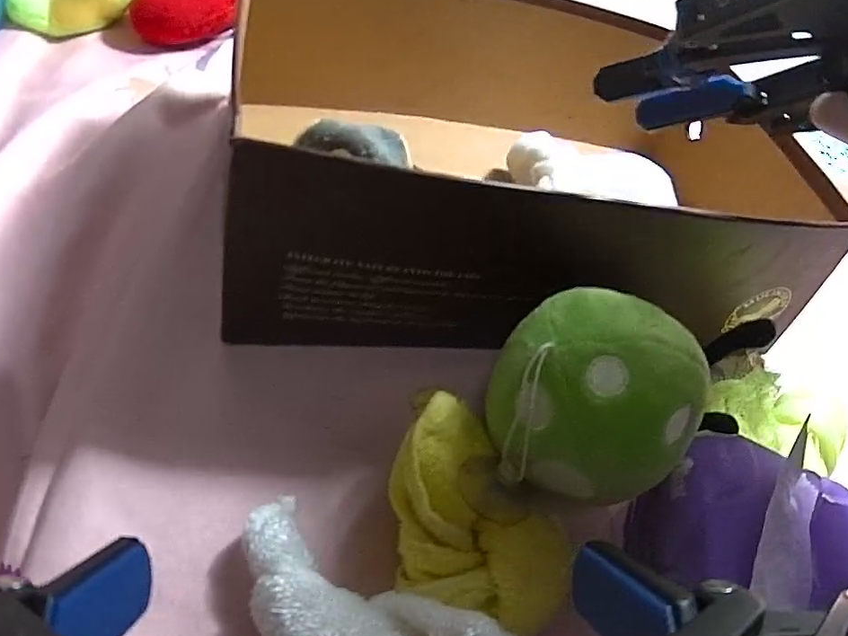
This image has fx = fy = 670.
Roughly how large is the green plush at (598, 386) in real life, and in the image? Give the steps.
True span: about 7.1 cm
Edge pixels: (570, 495), (623, 294)
Apparent span = sqrt((623 - 570)^2 + (495 - 294)^2) = 208 px
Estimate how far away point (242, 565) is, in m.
0.247
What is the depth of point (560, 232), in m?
0.251
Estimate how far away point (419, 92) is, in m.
0.430
